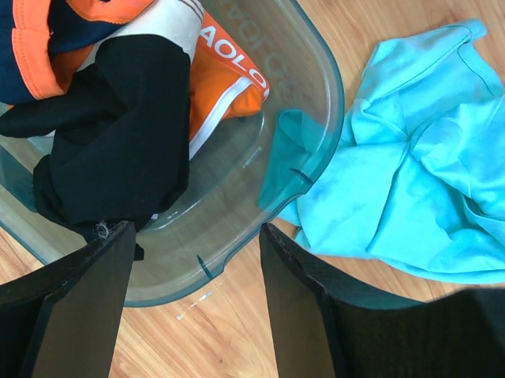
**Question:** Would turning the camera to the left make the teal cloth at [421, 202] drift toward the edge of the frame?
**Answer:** yes

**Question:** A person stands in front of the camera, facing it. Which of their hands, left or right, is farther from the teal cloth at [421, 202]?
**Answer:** right

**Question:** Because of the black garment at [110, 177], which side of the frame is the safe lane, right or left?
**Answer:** right

